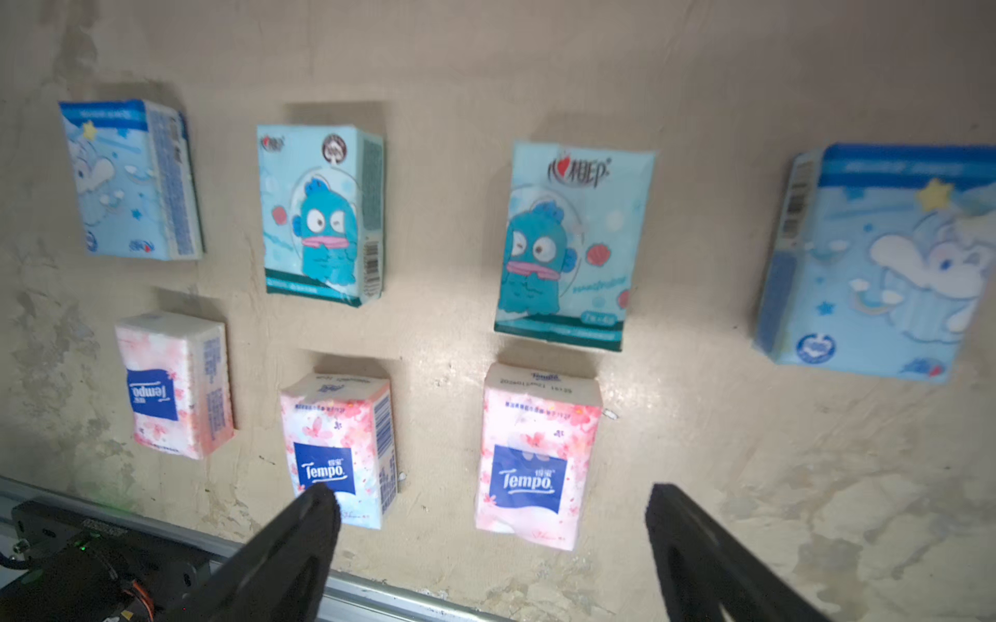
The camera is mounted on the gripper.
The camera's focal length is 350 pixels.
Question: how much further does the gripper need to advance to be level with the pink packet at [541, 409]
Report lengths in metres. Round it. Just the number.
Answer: 0.06

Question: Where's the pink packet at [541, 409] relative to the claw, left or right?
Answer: right

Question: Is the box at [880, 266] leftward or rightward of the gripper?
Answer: right

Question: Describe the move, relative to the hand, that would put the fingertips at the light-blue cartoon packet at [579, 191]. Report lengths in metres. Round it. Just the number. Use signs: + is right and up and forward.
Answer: [0.03, 0.07, 0.07]

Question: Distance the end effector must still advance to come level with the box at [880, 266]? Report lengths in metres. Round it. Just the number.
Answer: 0.05

